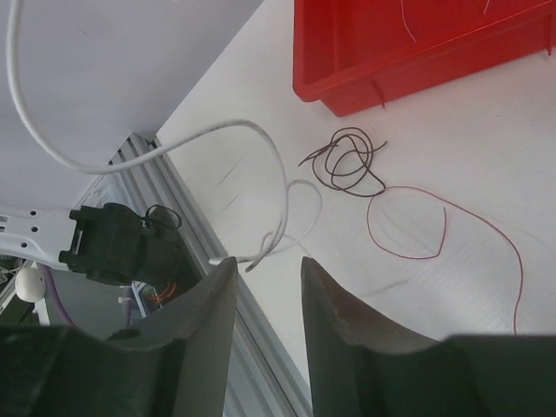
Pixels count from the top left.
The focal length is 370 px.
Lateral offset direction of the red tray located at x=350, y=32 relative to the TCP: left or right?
right
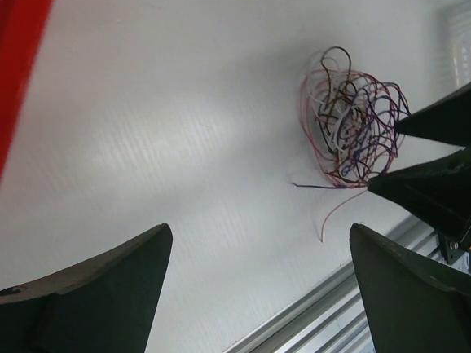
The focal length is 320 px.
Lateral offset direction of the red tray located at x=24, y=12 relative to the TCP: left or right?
left
